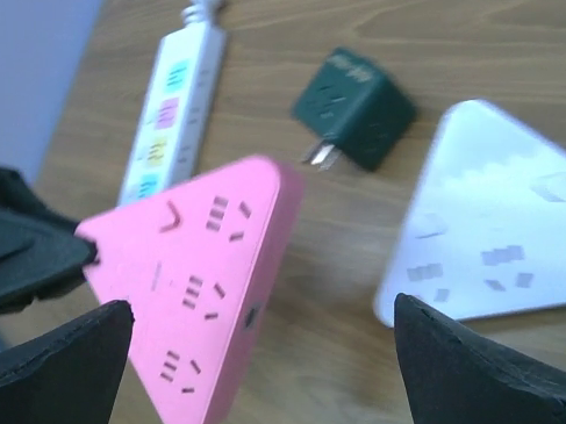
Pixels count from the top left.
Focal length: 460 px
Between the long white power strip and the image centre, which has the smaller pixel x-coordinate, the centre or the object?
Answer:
The object
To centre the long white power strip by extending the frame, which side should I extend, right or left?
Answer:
Left
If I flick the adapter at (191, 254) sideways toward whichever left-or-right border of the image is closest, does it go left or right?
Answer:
Left
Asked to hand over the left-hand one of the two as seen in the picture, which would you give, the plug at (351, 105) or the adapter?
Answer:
The adapter
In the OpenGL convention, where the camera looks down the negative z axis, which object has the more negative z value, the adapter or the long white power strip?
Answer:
The long white power strip
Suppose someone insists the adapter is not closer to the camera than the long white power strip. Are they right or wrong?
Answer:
Wrong
